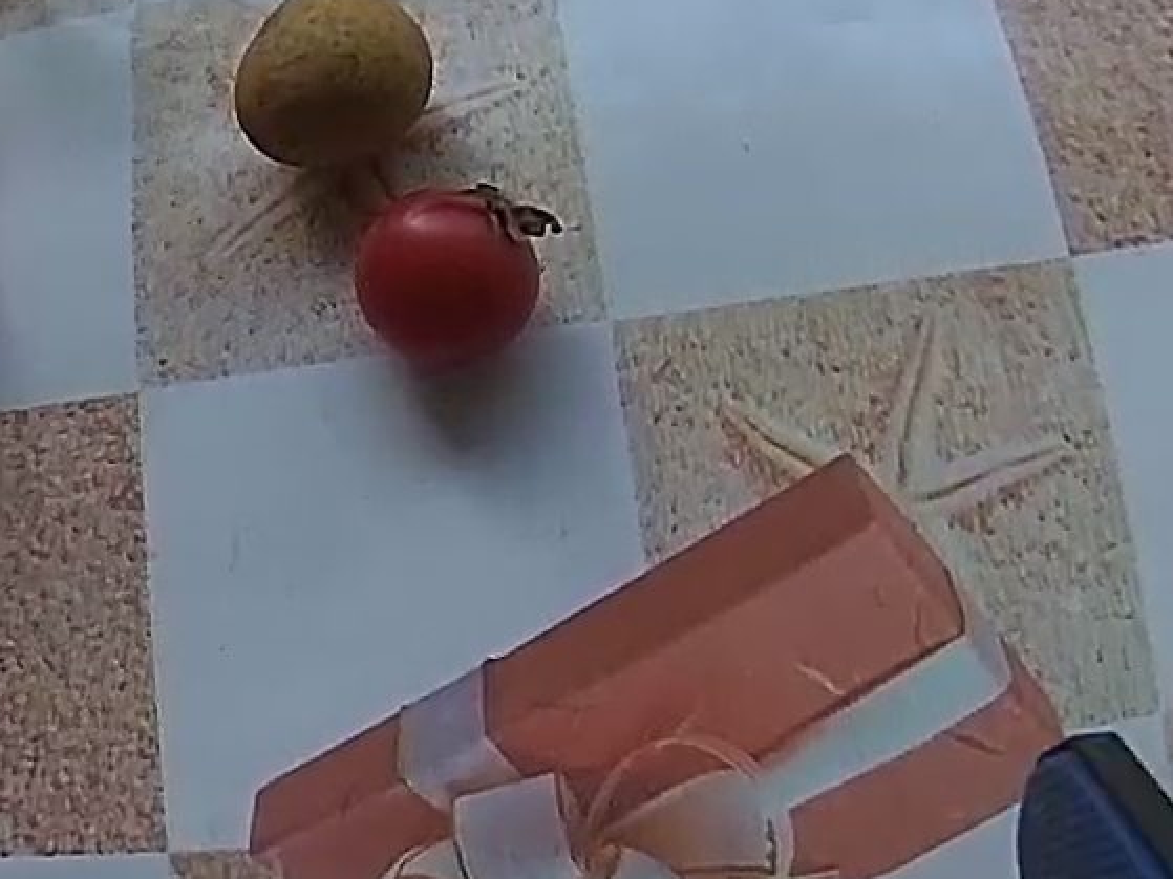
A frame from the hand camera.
Not the length, the width: how wide is the red tomato at (439, 269) (cm)? -> 2.3
